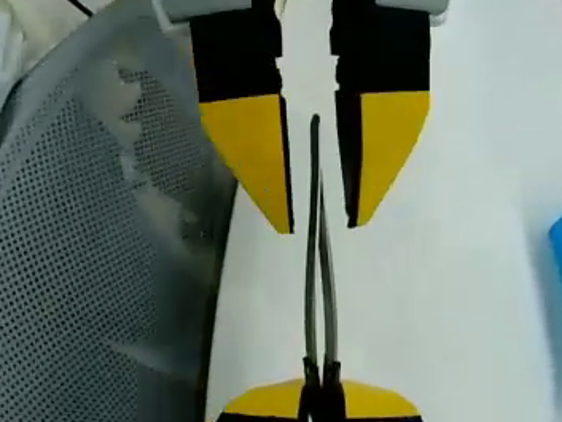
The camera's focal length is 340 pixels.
From the camera, how far is pixel (x=46, y=89)?
Answer:
About 16.0 cm.
What's the distance from my viewpoint to pixel (x=502, y=144)?
Answer:
About 25.3 cm.
Camera-to-pixel (x=441, y=343) range?
Answer:
About 18.6 cm.
